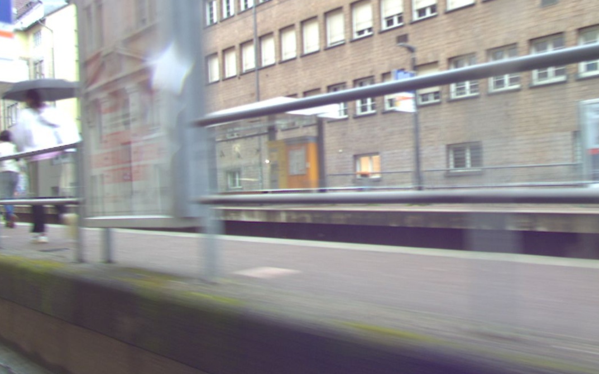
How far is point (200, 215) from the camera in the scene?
10.8 ft

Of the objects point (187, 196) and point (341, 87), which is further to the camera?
point (187, 196)

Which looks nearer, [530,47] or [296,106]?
[530,47]

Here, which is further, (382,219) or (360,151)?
(382,219)

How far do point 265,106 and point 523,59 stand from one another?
1.31 meters

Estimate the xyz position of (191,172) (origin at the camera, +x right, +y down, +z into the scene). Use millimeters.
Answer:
(-604, -82, 3291)

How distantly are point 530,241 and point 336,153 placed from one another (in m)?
9.25

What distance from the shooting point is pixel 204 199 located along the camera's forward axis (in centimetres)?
318

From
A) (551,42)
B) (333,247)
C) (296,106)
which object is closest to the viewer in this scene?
(551,42)

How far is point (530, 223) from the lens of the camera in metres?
9.72

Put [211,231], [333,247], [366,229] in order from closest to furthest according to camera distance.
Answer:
[211,231]
[333,247]
[366,229]

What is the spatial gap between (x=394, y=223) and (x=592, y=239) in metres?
4.13

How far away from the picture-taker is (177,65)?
3.28 metres

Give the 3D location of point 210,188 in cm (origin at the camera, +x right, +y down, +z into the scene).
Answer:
(-50, 1, 332)

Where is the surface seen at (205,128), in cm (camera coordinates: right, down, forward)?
(-50, -31, 316)

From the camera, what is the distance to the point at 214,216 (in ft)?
10.3

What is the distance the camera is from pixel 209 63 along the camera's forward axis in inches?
133

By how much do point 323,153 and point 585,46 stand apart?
4.01 ft

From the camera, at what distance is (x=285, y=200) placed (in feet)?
8.62

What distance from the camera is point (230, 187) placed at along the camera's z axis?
2957 mm

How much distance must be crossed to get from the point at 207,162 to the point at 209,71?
1.66 ft

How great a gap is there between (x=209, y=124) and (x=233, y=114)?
9.7 inches

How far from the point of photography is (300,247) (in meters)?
5.00
